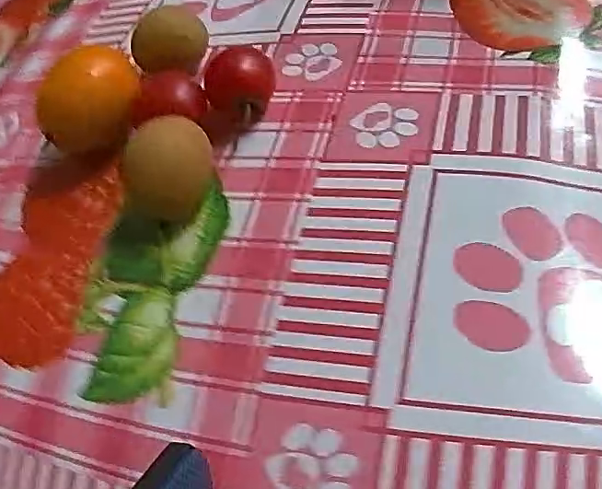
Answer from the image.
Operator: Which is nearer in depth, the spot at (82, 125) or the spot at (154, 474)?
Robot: the spot at (154, 474)
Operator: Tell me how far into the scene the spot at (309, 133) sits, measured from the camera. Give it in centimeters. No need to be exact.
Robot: about 16 cm
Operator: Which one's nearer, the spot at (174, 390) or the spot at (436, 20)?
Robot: the spot at (174, 390)
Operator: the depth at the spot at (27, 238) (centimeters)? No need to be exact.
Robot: about 17 cm
